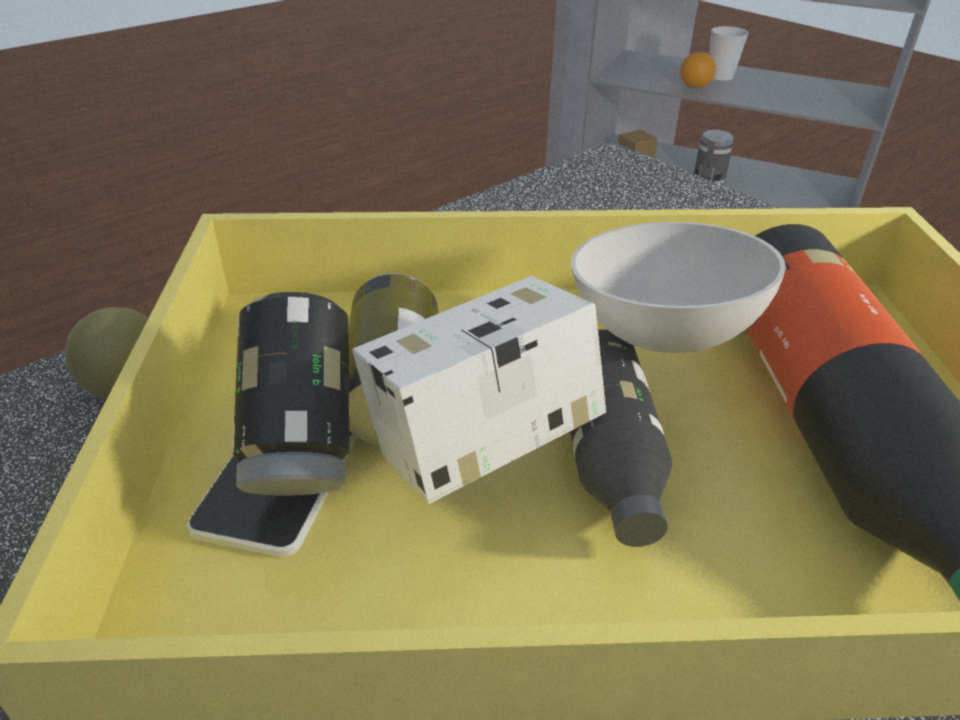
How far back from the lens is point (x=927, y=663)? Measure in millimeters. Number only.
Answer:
351
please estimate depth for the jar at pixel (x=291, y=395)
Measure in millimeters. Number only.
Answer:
429
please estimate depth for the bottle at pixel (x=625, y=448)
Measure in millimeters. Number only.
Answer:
448
